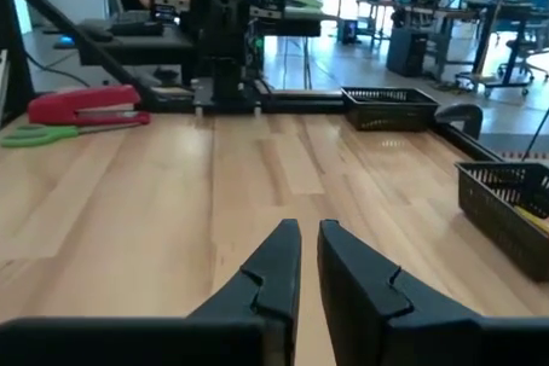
Prompt: With the camera held level facing south, which way from centre lies the stapler, west or east?
Response: East

Prompt: If someone accidentally deleted half the image and the stapler vanished, which half went, right or left?
Response: Left

